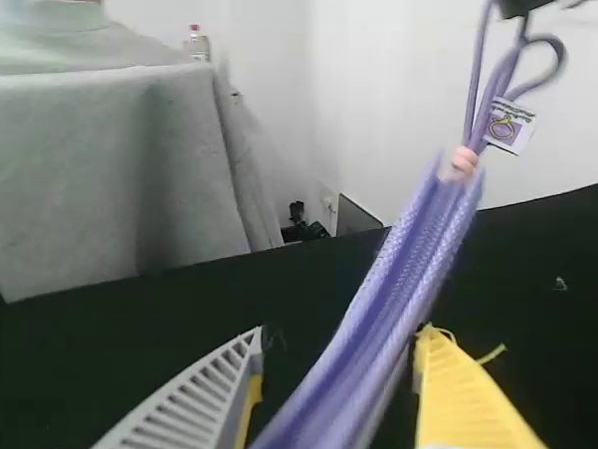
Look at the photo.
[INFO] the spot at pixel (x=156, y=2) camera distance (meters): 1.64
[INFO] the spot at pixel (x=157, y=293) camera distance (meters): 0.45
[INFO] closer one (the spot at pixel (x=489, y=184), the spot at pixel (x=313, y=41)): spot at pixel (x=489, y=184)
